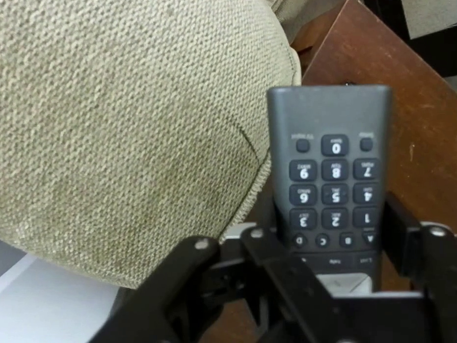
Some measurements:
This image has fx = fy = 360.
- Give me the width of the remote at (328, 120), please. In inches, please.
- ~1.7 inches
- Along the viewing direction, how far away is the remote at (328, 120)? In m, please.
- ~0.136 meters
